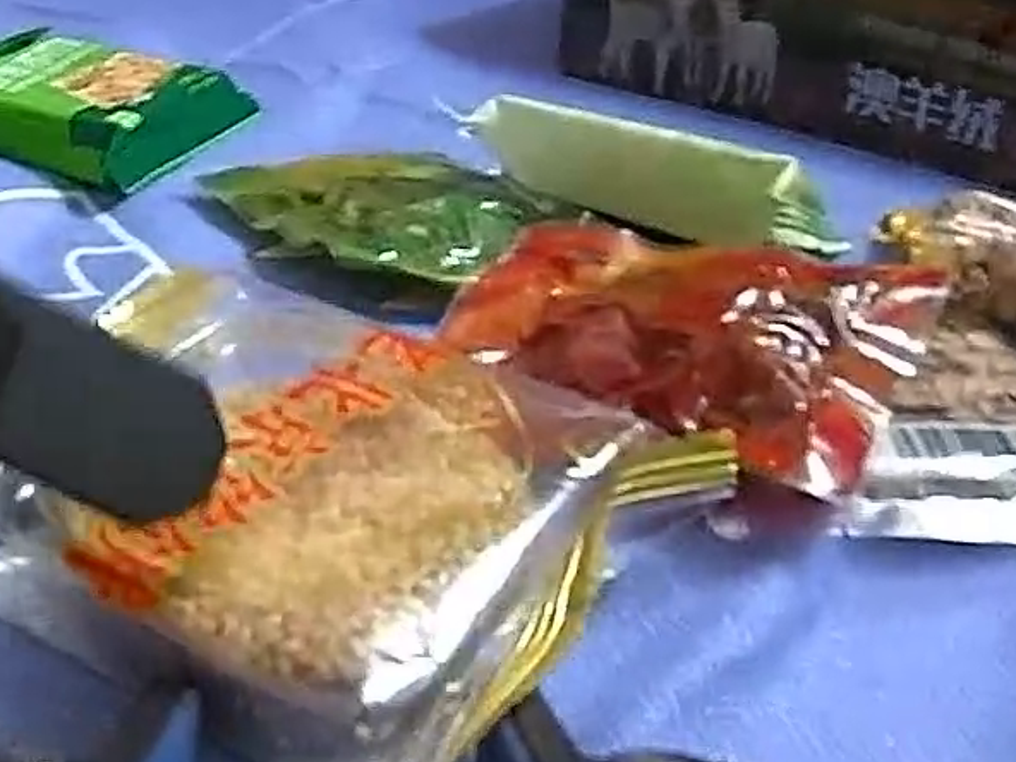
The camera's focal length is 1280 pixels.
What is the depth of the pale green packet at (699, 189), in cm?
28.5
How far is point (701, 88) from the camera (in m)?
0.384
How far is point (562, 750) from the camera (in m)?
0.116
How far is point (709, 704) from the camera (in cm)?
16.6
